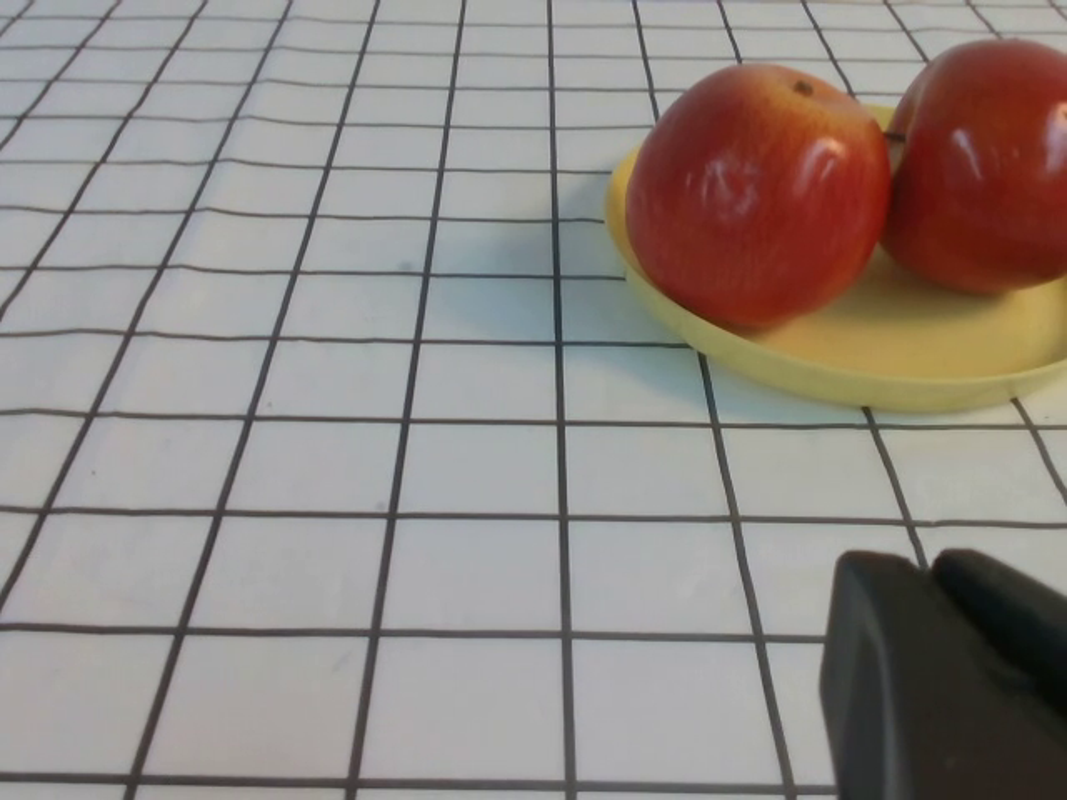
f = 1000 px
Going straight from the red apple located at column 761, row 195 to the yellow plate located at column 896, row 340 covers 8.2 cm.
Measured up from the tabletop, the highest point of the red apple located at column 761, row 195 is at 8.2 cm.
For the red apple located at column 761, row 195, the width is 7.9 cm.
